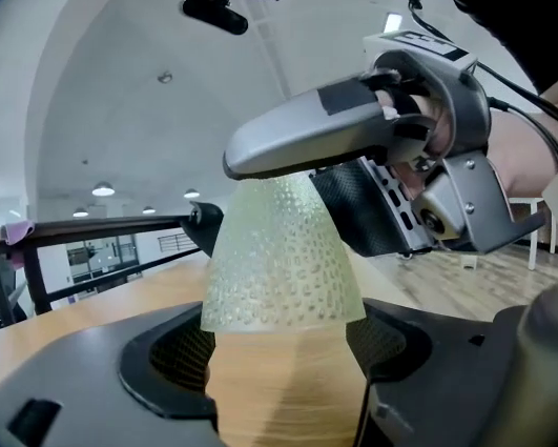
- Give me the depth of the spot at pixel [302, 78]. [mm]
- 2418 millimetres
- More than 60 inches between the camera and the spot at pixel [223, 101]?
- yes
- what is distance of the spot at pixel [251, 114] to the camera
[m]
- 3.329 metres
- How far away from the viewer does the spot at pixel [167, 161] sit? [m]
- 3.998 metres
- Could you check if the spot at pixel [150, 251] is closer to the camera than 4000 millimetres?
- no
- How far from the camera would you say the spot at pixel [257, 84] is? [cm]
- 249.8 centimetres
